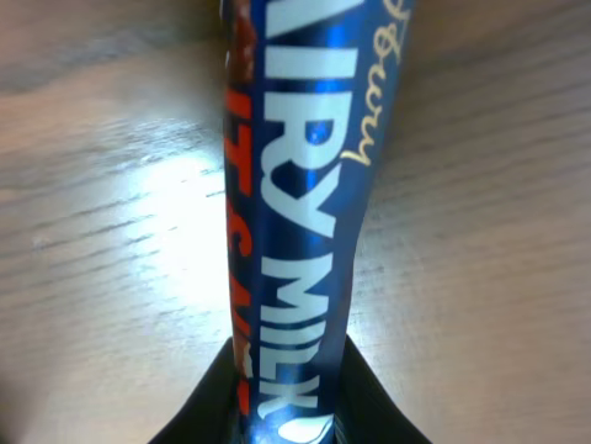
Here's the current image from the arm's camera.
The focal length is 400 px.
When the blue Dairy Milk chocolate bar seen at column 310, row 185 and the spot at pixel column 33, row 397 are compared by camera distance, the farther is the spot at pixel column 33, row 397.
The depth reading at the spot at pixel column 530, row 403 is five inches.
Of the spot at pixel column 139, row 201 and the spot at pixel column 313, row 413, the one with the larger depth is the spot at pixel column 139, row 201.
